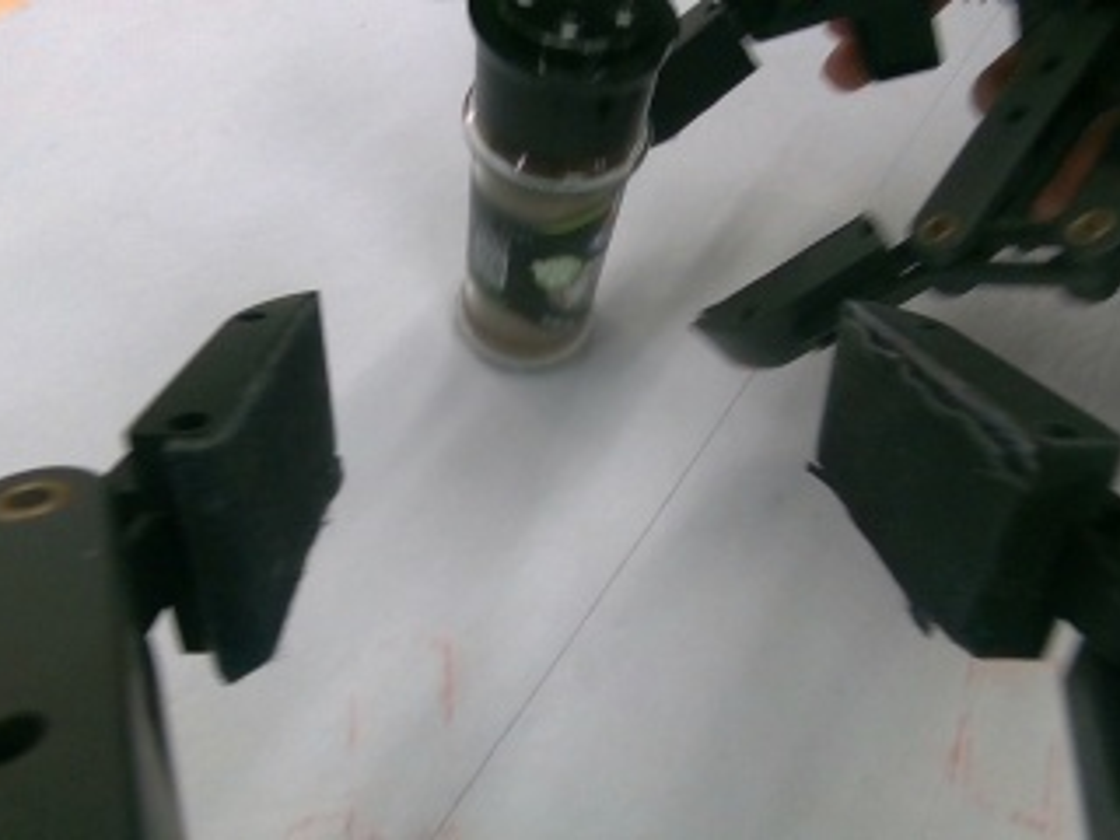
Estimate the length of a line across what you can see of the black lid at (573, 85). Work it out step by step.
Real size ≈ 3.4 cm
Endpoints: (477, 85), (652, 85)
Apparent size = 652 - 477 = 175 px
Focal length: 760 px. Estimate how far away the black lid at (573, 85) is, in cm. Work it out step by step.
Depth = focal length * real size / apparent size = 760 * 3.4 / 175 = 14.8 cm
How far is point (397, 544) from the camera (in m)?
0.197
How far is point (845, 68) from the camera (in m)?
0.190
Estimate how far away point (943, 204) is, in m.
0.140
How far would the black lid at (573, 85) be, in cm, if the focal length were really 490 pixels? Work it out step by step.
Depth = focal length * real size / apparent size = 490 * 3.4 / 175 = 9.5 cm
